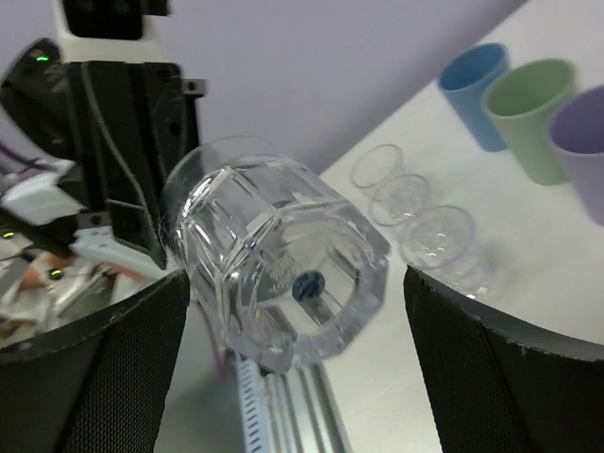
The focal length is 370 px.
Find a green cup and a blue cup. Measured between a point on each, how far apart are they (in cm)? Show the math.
Green cup: at (523, 98), depth ≈ 42.8 cm
Blue cup: at (475, 70), depth ≈ 50.4 cm
Difference across the image ≈ 6.9 cm
Depth difference = 50.4 - 42.8 = 7.6 cm
Distance = sqrt(difference across the image^2 + depth difference^2) = sqrt(6.9^2 + 7.6^2) = 10.3 cm
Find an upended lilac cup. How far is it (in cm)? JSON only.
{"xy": [578, 125], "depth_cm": 35.1}
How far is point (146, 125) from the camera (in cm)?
20.0
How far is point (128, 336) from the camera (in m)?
0.097
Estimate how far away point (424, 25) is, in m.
0.721
